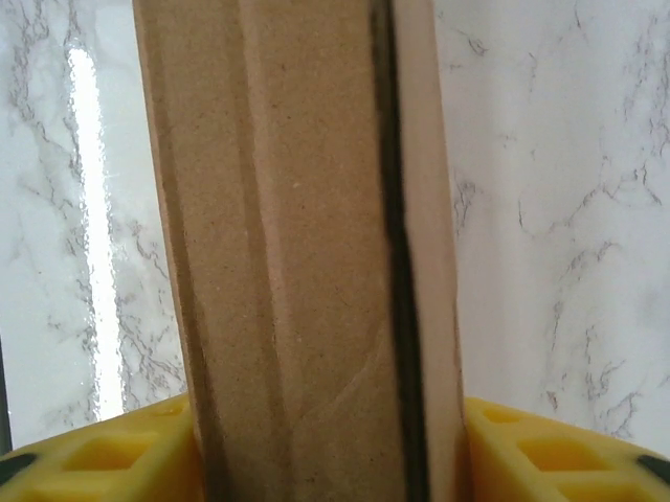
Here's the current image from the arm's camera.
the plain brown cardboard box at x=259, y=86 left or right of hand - Left.
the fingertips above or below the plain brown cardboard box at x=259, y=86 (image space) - Below.
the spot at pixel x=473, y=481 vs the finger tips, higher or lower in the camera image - Lower.
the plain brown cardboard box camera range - 6.3 cm.
